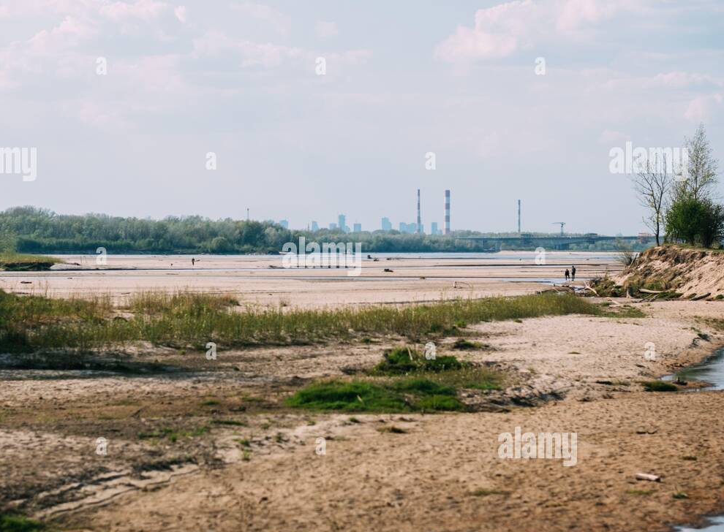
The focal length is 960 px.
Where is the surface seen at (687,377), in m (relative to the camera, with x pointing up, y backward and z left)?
(-2.65, -23.06, -7.72)

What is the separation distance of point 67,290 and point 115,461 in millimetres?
41997

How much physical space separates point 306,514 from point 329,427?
4597 mm

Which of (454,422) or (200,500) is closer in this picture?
(200,500)

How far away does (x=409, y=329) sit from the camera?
2977 cm

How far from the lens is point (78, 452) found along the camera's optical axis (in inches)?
482

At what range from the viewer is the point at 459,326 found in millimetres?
30837

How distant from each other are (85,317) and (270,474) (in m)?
17.4

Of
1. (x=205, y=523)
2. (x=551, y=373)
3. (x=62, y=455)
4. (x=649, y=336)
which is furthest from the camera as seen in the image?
(x=649, y=336)

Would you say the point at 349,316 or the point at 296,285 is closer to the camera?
the point at 349,316

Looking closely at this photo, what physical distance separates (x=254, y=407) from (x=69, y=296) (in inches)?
1116

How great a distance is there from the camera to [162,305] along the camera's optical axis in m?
31.8

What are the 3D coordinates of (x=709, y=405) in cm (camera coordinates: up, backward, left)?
(-266, -1845, -658)

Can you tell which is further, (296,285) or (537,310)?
(296,285)

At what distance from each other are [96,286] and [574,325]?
114 feet

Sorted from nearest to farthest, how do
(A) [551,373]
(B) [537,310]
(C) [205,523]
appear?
(C) [205,523] → (A) [551,373] → (B) [537,310]

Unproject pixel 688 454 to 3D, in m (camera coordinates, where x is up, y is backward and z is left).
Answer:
(-2.73, -14.02, -4.71)

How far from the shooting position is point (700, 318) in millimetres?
39377

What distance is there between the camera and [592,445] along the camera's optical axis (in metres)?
14.6

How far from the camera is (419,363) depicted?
2165 centimetres

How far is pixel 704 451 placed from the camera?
14.3 m

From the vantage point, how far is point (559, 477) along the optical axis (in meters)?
12.5

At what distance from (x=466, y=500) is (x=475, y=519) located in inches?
27.4
